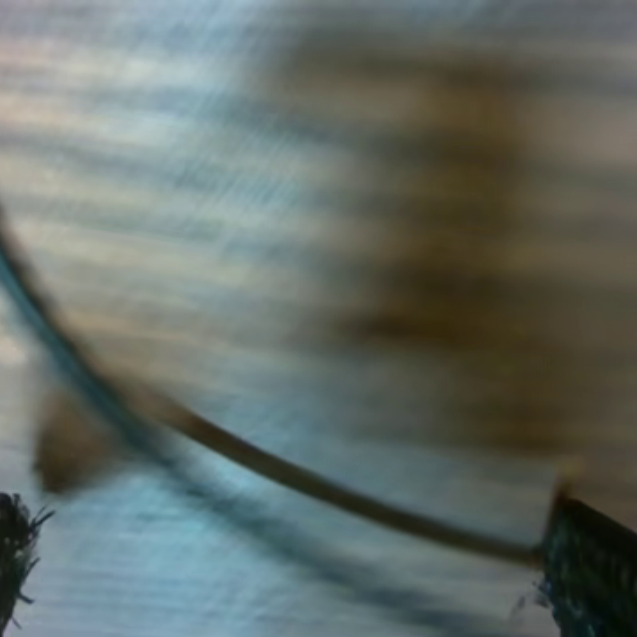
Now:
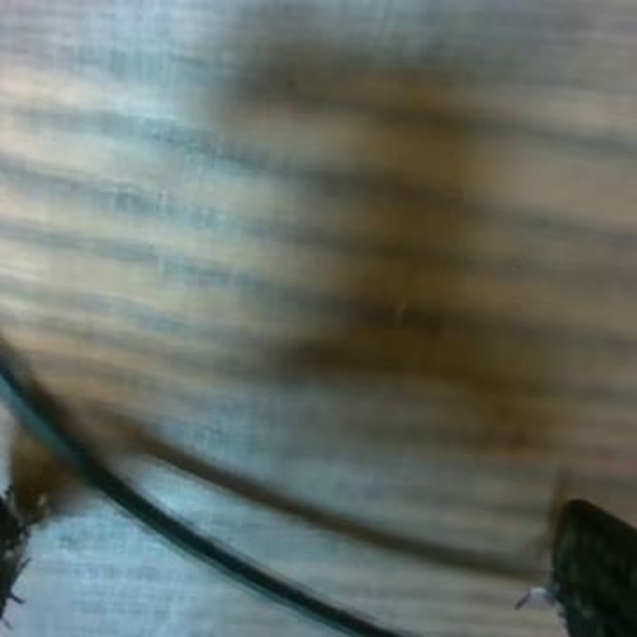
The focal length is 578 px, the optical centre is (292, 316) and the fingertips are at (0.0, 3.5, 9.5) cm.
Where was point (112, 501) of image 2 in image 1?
[164, 479]
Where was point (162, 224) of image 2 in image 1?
[217, 204]
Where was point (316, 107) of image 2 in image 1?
[372, 82]
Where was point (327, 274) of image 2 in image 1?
[379, 252]
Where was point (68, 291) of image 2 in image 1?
[128, 273]
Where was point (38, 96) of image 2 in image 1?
[97, 78]
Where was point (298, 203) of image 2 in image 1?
[352, 180]
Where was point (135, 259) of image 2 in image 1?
[192, 240]
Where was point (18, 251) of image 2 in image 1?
[80, 233]
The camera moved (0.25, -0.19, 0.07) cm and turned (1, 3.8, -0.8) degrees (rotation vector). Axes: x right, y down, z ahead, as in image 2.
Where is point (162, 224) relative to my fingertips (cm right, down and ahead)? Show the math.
Same point in image 1: (217, 204)
Lens distortion: small
Corrected for the turn = (217, 204) rotated by (-1, -3.8, 0.8) degrees = (179, 212)
Disparity in x = 179 − 162 = 17 px
Pixels from centre = 179 − 292 = -113 px
Depth = (focal length × move right − pixels from centre × move ahead) / disparity = (578 × 0.25 − (-113) × 0.07) / 17 = (144.5 − (-7.91)) / 17 = 152.41 / 17 = 9.0 cm
Right of the camera = (x − centre x) × depth / focal length = (162 − 292) × 9.0 / 578 = -2.0 cm
Down from the camera = (y − centre y) × depth / focal length = (224 − 316) × 9.0 / 578 = -1.4 cm
Offset = (right, down, depth) − fingertips = (-2.0, -1.4, 9.0) − (0.0, 3.5, 9.5) = (-2.0, -4.9, -0.5) cm
Between the fingers? no
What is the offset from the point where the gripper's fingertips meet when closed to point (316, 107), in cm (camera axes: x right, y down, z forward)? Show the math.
Same point in image 1: (372, 82)
Lens distortion: small
Corrected for the turn = (372, 82) rotated by (-1, -3.8, 0.8) degrees = (336, 96)
Disparity in x = 336 − 316 = 20 px
Pixels from centre = 336 − 292 = 44 px
Depth = (focal length × move right − pixels from centre × move ahead) / disparity = (578 × 0.25 − 44 × 0.07) / 20 = (144.5 − 3.08) / 20 = 141.42 / 20 = 7.1 cm
Right of the camera = (x − centre x) × depth / focal length = (316 − 292) × 7.1 / 578 = 0.3 cm
Down from the camera = (y − centre y) × depth / focal length = (107 − 316) × 7.1 / 578 = -2.6 cm
Offset = (right, down, depth) − fingertips = (0.3, -2.6, 7.1) − (0.0, 3.5, 9.5) = (0.3, -6.1, -2.4) cm
Between the fingers? no
